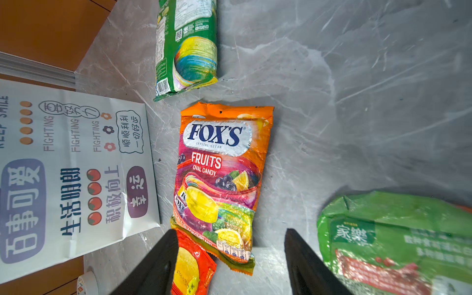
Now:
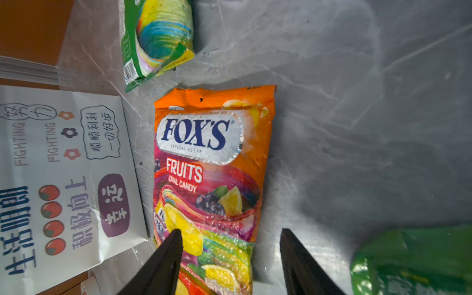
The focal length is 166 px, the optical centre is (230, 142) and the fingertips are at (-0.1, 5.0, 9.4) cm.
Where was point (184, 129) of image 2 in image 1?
[208, 131]
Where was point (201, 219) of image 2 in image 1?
[218, 195]
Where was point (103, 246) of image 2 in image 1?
[126, 225]
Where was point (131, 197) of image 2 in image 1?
[149, 187]
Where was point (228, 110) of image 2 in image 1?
[241, 120]
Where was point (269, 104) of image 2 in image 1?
[269, 118]
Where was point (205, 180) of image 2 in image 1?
[223, 166]
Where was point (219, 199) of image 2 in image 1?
[232, 179]
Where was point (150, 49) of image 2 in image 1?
[184, 73]
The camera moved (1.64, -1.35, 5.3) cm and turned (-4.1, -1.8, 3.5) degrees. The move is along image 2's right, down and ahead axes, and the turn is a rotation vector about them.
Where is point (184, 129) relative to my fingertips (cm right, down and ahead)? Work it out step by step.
In image 1: (208, 131)
Lens distortion: small
Corrected for the turn = (208, 131) rotated by (4.1, 1.8, -3.5) degrees = (212, 120)
Shift in x = 212 - 184 = 28 px
Pixels from centre = 212 - 230 = -18 px
Depth = (focal length · move right - pixels from centre · move ahead) / shift = (166 · 1.64 - (-18) · 5.3) / 28 = (272.24 - (-95.4)) / 28 = 367.64 / 28 = 13.1 cm
Right of the camera = (x - centre x) · depth / focal length = (184 - 230) · 13.1 / 166 = -3.6 cm
Down from the camera = (y - centre y) · depth / focal length = (129 - 142) · 13.1 / 166 = -1.0 cm
Offset = (right, down, depth) - fingertips = (-3.6, -1.0, 13.1) - (-0.1, 5.0, 9.4) = (-3.5, -6.0, 3.7) cm
Would the fingertips close on that exact spot? no
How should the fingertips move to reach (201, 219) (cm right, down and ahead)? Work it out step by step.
In image 1: (218, 195)
Lens distortion: small
Corrected for the turn = (218, 195) rotated by (4.1, 1.8, -3.5) degrees = (226, 183)
Shift in y = 183 - 219 = -36 px
Pixels from centre = 183 - 142 = 41 px
Depth = (focal length · move down - pixels from centre · move ahead) / shift = (166 · (-1.35) - 41 · 5.3) / (-36) = (-224.1 - 217.3) / (-36) = -441.4 / (-36) = 12.3 cm
Right of the camera ≈ -2.2 cm
Down from the camera ≈ 5.3 cm
Offset = (right, down, depth) - fingertips = (-2.2, 5.3, 12.3) - (-0.1, 5.0, 9.4) = (-2.1, 0.3, 2.9) cm
Would the fingertips close on that exact spot? no
